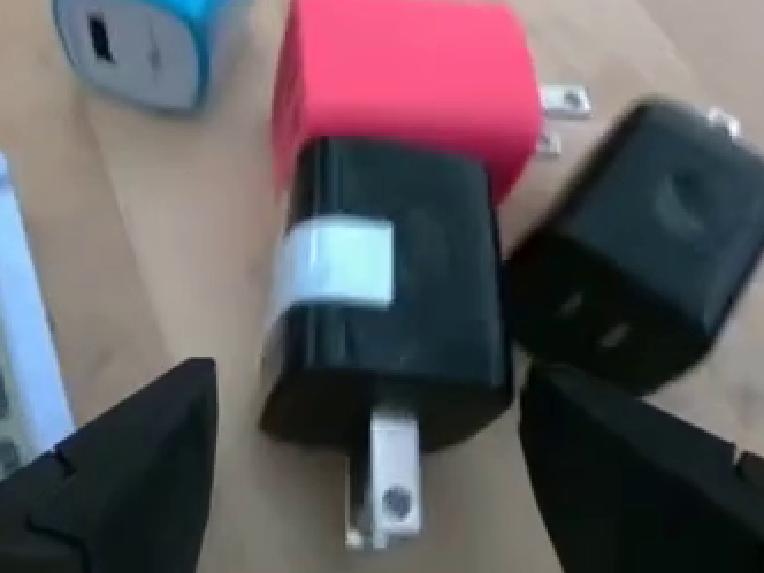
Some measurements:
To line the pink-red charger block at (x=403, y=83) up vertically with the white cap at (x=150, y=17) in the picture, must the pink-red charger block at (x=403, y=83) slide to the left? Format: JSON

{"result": "yes"}

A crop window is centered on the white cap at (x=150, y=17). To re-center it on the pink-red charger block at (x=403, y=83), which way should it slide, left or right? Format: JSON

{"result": "right"}

